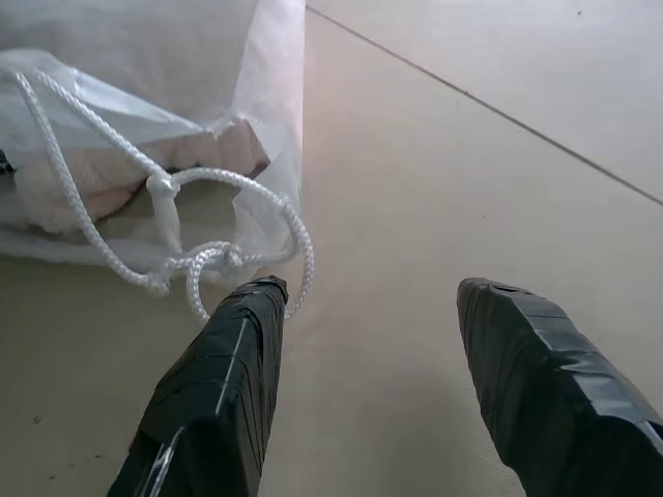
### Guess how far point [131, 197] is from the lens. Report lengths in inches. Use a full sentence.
The picture puts point [131, 197] at a depth of 5.5 in.

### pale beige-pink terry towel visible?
Yep

